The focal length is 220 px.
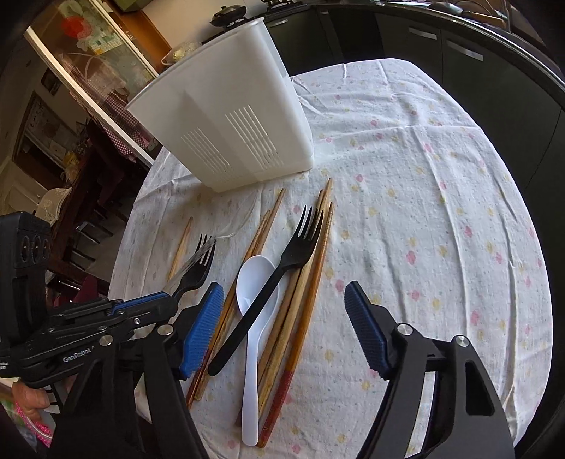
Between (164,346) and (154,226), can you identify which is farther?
(154,226)

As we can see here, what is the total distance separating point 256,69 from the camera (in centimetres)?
12.2

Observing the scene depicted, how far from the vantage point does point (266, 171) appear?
224mm

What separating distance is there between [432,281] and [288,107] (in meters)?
0.18

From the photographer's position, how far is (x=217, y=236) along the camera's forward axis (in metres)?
0.23

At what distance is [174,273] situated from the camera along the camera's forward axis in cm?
23.5

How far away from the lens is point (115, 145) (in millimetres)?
1030

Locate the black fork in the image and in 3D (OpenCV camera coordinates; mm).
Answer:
[197,268], at (-74, 32, 183)

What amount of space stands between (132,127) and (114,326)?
140.2 centimetres

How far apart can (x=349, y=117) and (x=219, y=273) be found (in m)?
0.24

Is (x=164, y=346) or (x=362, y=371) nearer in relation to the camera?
(x=164, y=346)

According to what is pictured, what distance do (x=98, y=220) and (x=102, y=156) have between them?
1.66 meters

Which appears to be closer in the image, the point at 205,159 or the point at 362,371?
the point at 362,371

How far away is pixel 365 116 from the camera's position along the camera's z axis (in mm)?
230

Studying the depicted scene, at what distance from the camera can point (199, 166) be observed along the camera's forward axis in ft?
0.72

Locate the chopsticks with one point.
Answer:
(307, 313)

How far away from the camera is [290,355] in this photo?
0.477 feet

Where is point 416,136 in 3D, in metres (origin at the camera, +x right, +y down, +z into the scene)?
(0.149, -0.106, 0.188)

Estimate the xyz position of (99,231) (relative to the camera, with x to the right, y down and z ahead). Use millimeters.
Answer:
(-2420, -29, 2156)

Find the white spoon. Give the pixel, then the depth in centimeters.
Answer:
[253,347], 15.2 centimeters

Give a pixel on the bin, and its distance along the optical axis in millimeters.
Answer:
(225, 115), 160 millimeters
